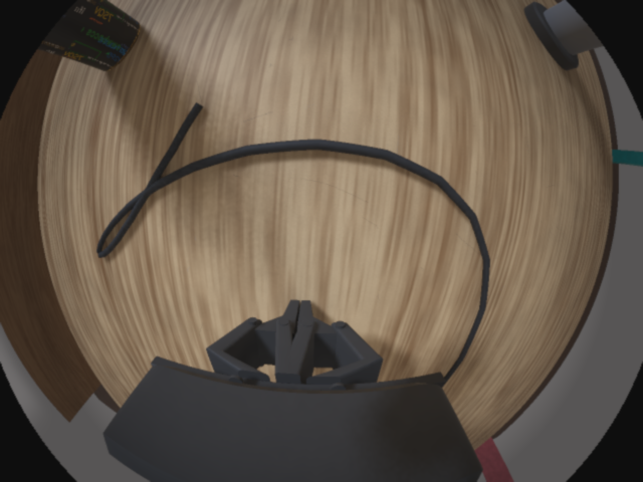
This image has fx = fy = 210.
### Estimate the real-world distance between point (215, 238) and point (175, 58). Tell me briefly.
The 3D distance between point (215, 238) and point (175, 58) comes to 130 mm.

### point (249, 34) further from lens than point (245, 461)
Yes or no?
yes

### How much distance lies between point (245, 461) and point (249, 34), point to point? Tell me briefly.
The distance from point (245, 461) to point (249, 34) is 184 mm.

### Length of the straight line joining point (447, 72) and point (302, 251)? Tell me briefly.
Going straight from point (447, 72) to point (302, 251) covers 142 mm.

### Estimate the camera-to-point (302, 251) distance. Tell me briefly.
The range from the camera to point (302, 251) is 114 mm.

